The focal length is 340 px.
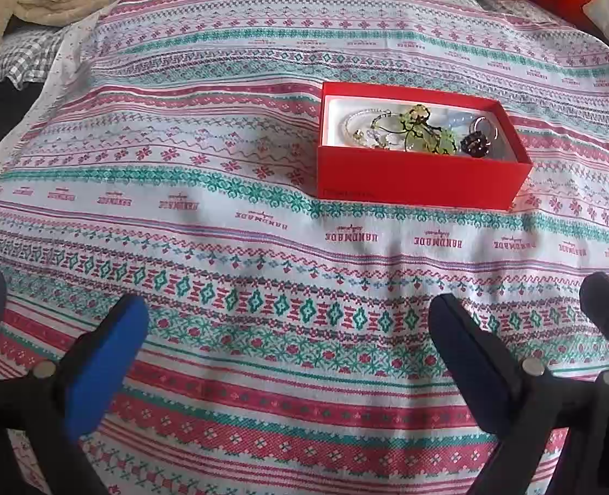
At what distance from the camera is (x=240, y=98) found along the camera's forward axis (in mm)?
322

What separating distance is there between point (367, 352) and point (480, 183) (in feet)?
0.518

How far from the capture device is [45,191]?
0.269 m

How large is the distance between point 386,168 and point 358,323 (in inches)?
4.43

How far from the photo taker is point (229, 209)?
25.4cm

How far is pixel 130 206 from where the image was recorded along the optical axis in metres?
0.262

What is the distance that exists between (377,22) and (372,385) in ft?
1.538

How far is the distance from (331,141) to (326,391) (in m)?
0.183

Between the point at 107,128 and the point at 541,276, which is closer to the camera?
the point at 541,276

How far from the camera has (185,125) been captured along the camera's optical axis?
29.5 cm

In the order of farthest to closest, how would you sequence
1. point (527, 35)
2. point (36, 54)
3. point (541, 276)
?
point (36, 54), point (527, 35), point (541, 276)

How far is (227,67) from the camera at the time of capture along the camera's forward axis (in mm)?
354

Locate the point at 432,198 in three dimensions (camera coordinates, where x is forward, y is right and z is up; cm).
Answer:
(26.0, 10.6, 3.8)

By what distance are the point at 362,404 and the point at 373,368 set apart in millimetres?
23

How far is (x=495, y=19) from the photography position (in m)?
0.402

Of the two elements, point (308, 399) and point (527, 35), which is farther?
point (527, 35)

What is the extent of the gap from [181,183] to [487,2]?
868 mm

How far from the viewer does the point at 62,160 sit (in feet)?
0.951

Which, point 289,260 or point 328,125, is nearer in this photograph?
point 289,260

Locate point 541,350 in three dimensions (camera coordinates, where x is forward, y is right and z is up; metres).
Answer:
(0.183, 0.164, -0.077)

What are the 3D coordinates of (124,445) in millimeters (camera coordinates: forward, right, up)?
(162, -108, -129)

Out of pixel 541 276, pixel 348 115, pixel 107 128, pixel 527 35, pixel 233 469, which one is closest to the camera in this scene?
pixel 233 469

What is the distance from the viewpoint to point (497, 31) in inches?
15.42
